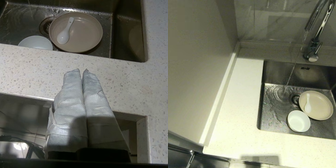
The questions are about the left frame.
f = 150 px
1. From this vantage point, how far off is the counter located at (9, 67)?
The counter located at (9, 67) sits about 26.8 cm away.
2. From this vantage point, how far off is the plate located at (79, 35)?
The plate located at (79, 35) sits about 59.8 cm away.
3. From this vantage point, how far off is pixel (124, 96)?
Pixel (124, 96) sits about 26.8 cm away.
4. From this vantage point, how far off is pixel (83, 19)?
Pixel (83, 19) sits about 62.7 cm away.
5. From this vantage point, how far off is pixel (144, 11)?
Pixel (144, 11) sits about 37.5 cm away.
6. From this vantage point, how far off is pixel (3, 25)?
Pixel (3, 25) sits about 61.1 cm away.
